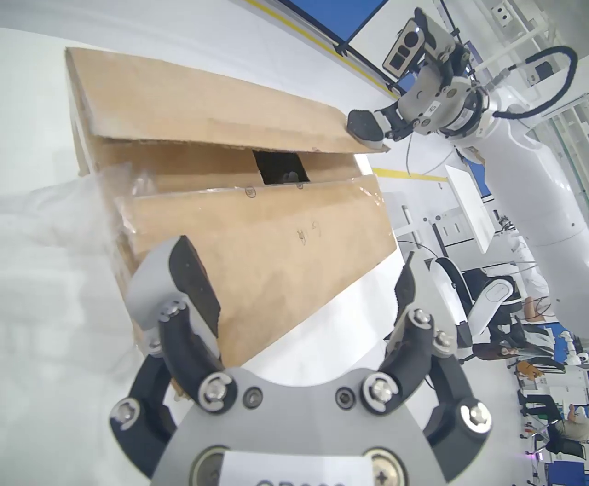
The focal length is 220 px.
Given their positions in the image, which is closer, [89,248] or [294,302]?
[294,302]

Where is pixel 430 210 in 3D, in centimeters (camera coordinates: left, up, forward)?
(-171.3, 42.6, 284.7)

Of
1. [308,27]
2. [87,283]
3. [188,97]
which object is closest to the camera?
[188,97]

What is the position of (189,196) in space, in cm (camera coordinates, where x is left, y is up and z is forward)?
(7.3, 3.1, 14.4)

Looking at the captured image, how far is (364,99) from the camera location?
2.45m

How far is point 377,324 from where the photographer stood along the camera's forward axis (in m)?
0.50

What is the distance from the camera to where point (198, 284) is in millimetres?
101

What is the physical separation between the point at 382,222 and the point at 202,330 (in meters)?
0.29

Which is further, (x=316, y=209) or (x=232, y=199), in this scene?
(x=316, y=209)

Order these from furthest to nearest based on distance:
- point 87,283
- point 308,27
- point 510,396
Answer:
1. point 510,396
2. point 308,27
3. point 87,283

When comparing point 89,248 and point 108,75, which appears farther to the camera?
point 89,248

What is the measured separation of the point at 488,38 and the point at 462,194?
5125 mm

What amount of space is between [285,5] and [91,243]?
2.73m

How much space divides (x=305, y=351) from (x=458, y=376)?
331mm

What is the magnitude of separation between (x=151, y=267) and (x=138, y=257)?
4.1cm

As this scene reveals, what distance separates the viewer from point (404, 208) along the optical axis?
2348mm

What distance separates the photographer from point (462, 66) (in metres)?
0.21

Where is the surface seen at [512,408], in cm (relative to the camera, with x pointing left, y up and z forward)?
(-342.6, -266.7, 311.9)

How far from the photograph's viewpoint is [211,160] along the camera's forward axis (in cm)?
16.6

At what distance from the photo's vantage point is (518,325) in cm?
197.5

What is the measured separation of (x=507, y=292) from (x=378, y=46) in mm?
2958

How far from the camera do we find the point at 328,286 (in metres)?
0.21

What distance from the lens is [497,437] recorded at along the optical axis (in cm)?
256.3
